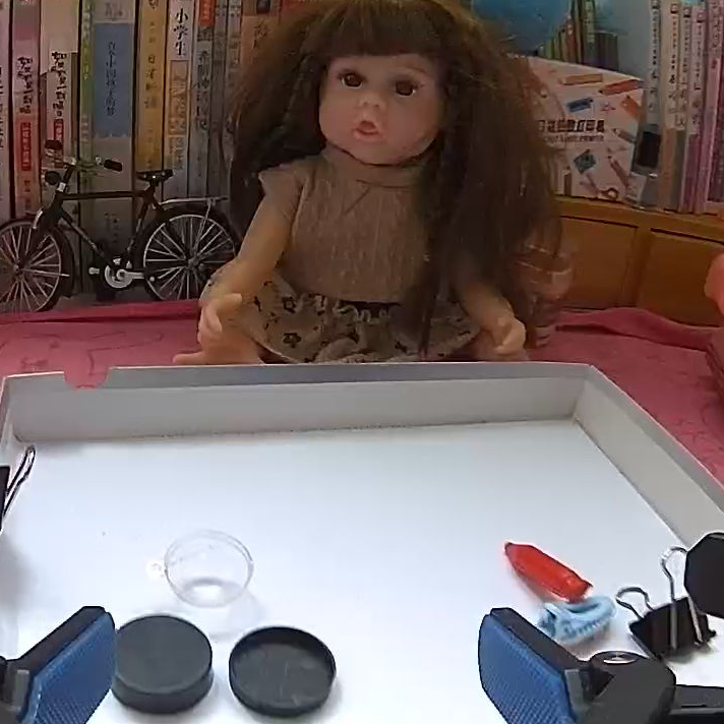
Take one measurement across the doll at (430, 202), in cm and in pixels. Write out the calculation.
Real span ≈ 19.1 cm
Edges: (233, 158), (558, 232)
Span in the image = √((558 - 233)² + (232 - 158)²) = 333 px
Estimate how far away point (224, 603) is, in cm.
26.2
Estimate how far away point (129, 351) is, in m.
0.426
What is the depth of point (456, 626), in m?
0.264
